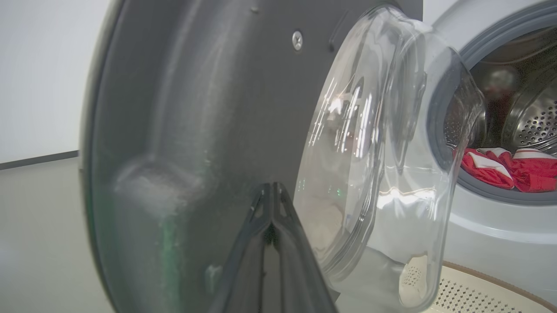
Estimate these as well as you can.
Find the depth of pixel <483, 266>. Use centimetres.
Its depth is about 44.5 centimetres.

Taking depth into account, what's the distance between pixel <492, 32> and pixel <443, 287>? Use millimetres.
Around 523 millimetres, point to point.

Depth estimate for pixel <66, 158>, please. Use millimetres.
I'd estimate 994 millimetres.

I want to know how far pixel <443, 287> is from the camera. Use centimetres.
About 46.6 centimetres from the camera.

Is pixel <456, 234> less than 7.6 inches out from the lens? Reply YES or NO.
NO.

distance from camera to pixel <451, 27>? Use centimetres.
Approximately 32.0 centimetres.

